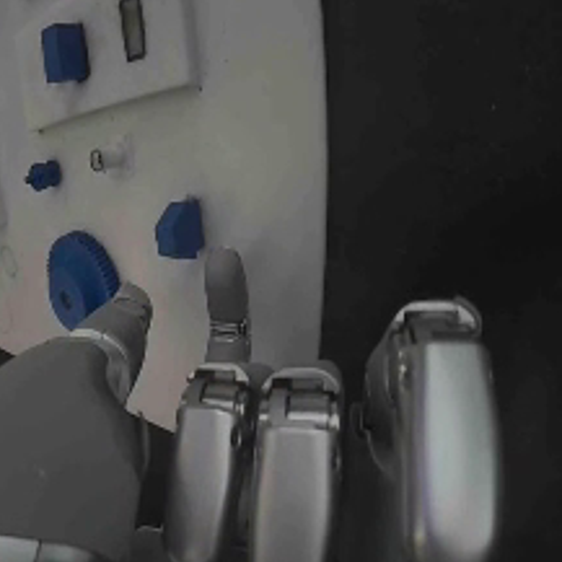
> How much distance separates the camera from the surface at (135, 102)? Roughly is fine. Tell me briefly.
Estimated at 6in.
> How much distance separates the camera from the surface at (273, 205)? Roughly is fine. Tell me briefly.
Estimated at 6in.
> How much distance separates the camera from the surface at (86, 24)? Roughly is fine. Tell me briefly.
Estimated at 5in.
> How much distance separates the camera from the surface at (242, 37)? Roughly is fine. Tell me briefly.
Estimated at 5in.
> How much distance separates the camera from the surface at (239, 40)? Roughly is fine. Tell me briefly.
Estimated at 5in.
